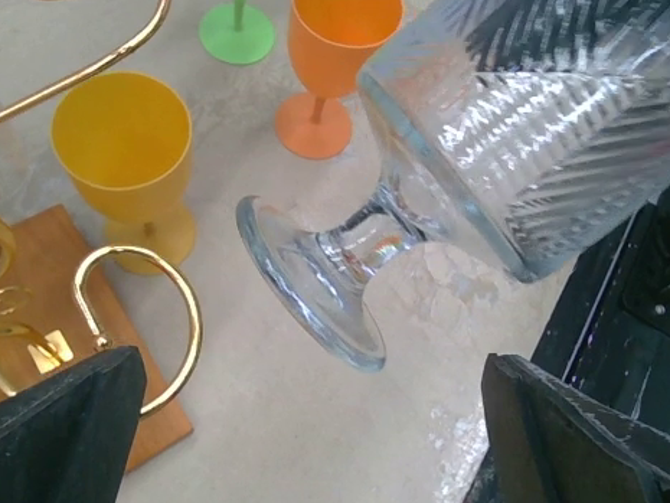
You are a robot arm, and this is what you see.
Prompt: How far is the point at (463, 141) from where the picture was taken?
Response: 12.8 centimeters.

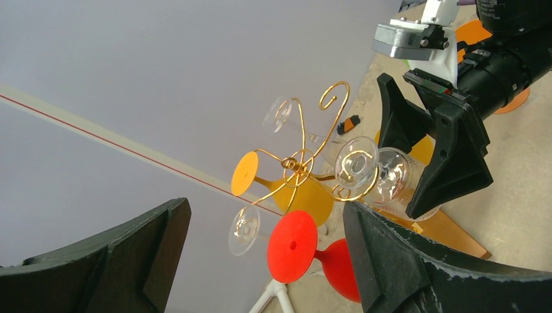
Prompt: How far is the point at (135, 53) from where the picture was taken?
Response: 59.7 centimeters.

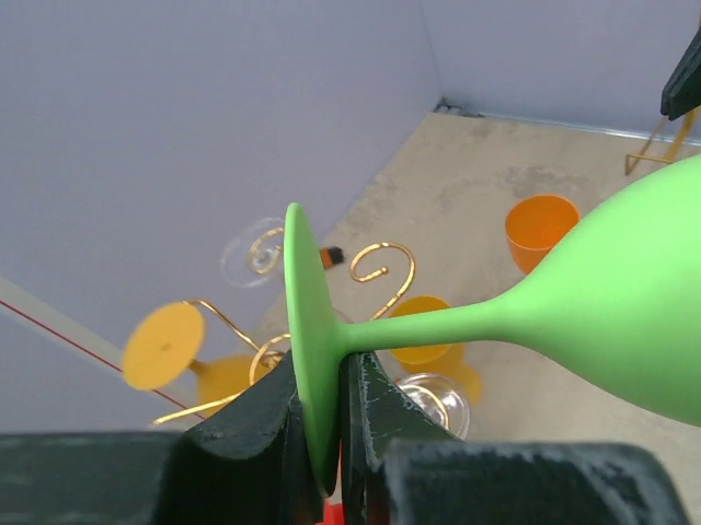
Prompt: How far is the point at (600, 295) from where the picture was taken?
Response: 10.9 centimeters.

